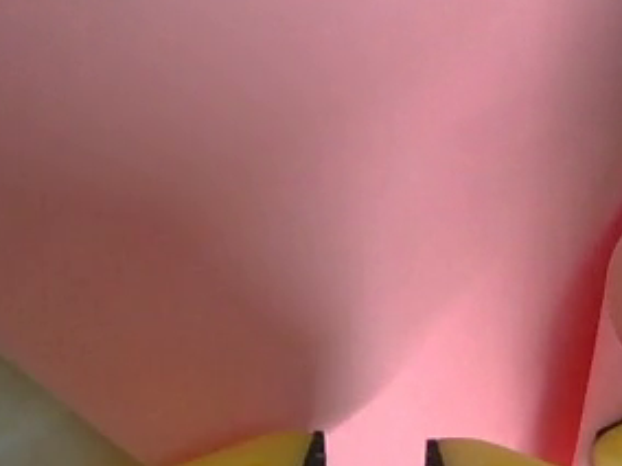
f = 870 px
How far does the camera sit from the spot at <323, 346>? Use cm.

10.2

Find the difference in distance from the camera, the spot at <607, 278> versus the spot at <421, 167>. Use cm.

2.4

Taking 5 centimeters as the threshold, is the spot at <487, 287> beyond it from the camera?

Yes.

What is the distance between the camera and the spot at <419, 366>? Use cm.

11.4

i need the depth for the spot at <130, 82>
Use cm.

7.7

